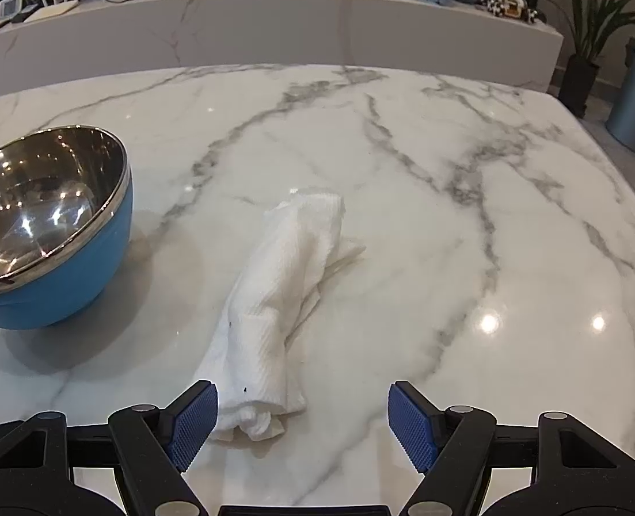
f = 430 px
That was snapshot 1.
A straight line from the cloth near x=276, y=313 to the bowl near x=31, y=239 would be 154 mm long.
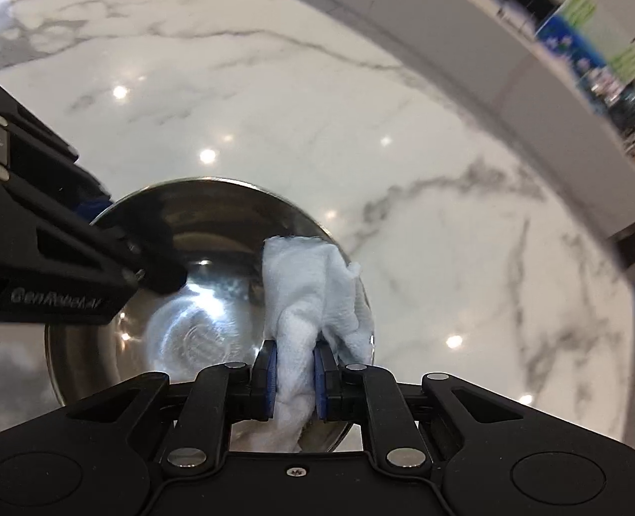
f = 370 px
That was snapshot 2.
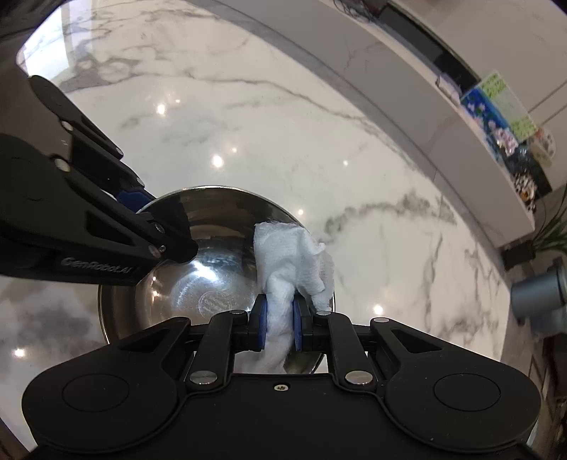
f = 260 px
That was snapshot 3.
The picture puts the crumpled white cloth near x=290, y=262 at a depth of 141 mm.
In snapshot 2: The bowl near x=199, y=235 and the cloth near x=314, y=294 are 50 mm apart.
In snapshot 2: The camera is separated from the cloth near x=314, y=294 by 140 mm.
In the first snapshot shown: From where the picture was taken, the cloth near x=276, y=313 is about 196 mm away.
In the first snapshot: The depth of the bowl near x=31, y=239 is 213 mm.
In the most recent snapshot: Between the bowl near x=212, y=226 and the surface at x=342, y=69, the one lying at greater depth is the surface at x=342, y=69.
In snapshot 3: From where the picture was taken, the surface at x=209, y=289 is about 165 mm away.
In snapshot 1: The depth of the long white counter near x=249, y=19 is 1196 mm.
